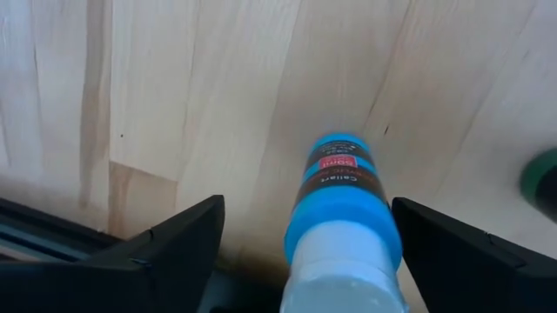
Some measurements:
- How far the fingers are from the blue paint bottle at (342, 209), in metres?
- The fingertips are 0.035 metres from the blue paint bottle at (342, 209).
